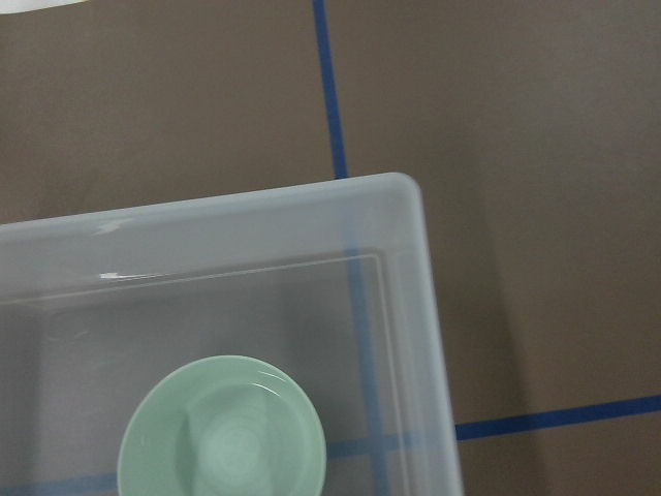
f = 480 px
**Question:** Is the point at (232, 291) at a shallower depth than the point at (76, 226)? True or false?
**Answer:** False.

**Question:** Say the depth of the point at (532, 479).
**Answer:** 0.304 meters.

**Question:** Distance between the point at (232, 291) and the point at (350, 62) please
**Answer:** 0.210 meters.

**Question:** Find the distance between the point at (167, 392) and the camera.
**Answer:** 0.306 meters.

**Question:** How far away from the viewer does the point at (350, 62) sit?
**Answer:** 0.396 meters.

**Question:** From this vantage point, how far off is the point at (370, 132)?
**Answer:** 0.378 meters.

